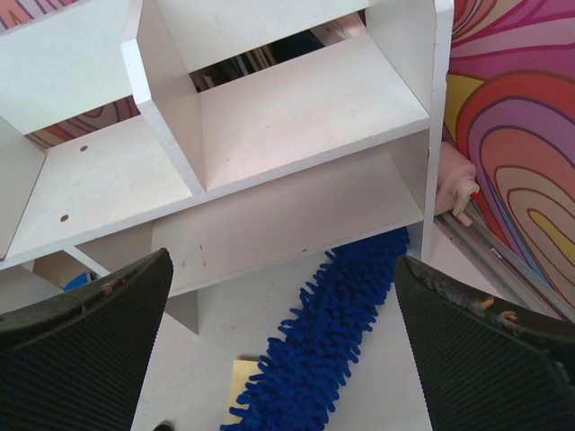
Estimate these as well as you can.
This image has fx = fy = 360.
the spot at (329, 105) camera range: 304 mm
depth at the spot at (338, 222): 389 mm
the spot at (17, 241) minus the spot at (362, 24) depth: -63 mm
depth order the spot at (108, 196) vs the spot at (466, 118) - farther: the spot at (466, 118)
